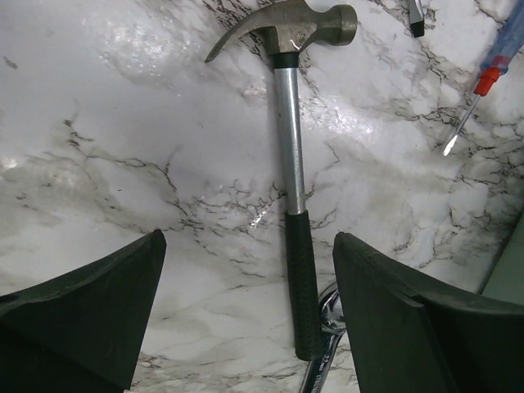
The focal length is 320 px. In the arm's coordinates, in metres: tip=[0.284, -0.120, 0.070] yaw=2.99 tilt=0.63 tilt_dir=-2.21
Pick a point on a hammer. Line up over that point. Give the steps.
Hammer: pixel (292, 164)
Where the gripper would land: (224, 203)
Gap right in the image ≈ 0.041 m
Gap up in the image ≈ 0.024 m
Image right, in the arm's axes = (cos(yaw), sin(yaw)) = (cos(2.99), sin(2.99)) = (-0.989, 0.151)
Image up, in the arm's axes = (-sin(yaw), cos(yaw)) = (-0.151, -0.989)
Move = gap right × image right + gap up × image up = 0.041 × (-0.989, 0.151) + 0.024 × (-0.151, -0.989) = (-0.044, -0.018) m
Goal = tip + move = (0.284, -0.120) + (-0.044, -0.018) = (0.240, -0.138) m
Length of the move = √((-0.044)² + (-0.018)²) = 0.048 m
Lined up to begin with (within 0.02 m)? 0.048 ≥ 0.02, so no
